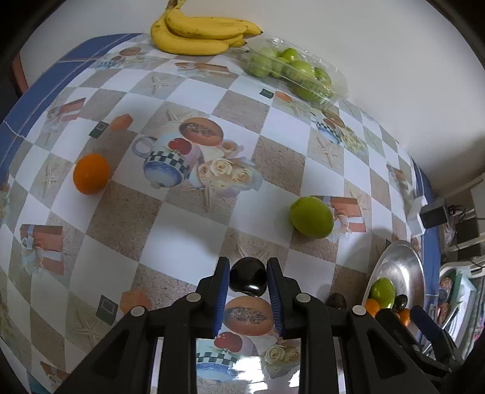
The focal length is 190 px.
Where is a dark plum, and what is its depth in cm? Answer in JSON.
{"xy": [249, 280], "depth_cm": 11.4}
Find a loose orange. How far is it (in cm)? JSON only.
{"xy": [91, 173], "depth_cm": 11.8}
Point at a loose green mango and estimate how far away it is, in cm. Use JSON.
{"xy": [311, 217], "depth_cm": 16.4}
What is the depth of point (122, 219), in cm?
14.6
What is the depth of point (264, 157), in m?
0.207
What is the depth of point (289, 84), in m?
0.268
